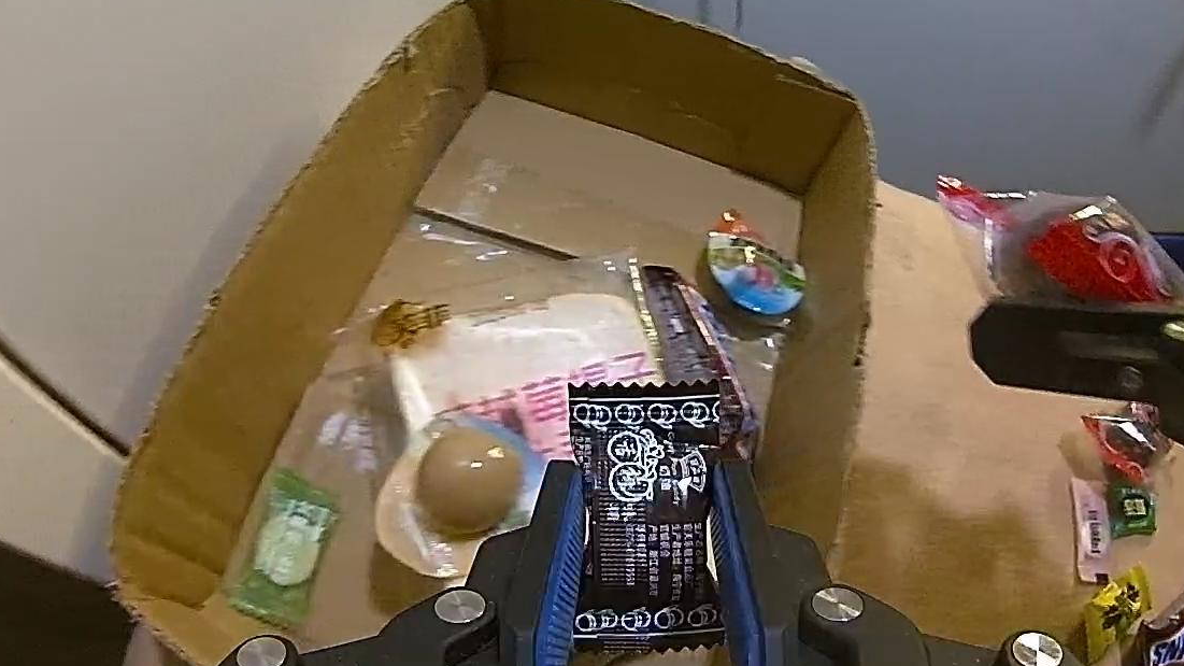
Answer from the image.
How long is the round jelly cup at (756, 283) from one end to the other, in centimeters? 4.2 centimeters
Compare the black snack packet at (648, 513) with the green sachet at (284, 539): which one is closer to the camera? The black snack packet
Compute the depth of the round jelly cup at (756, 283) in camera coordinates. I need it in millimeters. 238 millimeters
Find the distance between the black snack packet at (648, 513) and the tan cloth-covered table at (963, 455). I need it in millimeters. 184 millimeters
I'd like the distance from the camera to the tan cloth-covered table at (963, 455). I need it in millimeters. 245 millimeters
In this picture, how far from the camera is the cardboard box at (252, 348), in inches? 6.7 inches
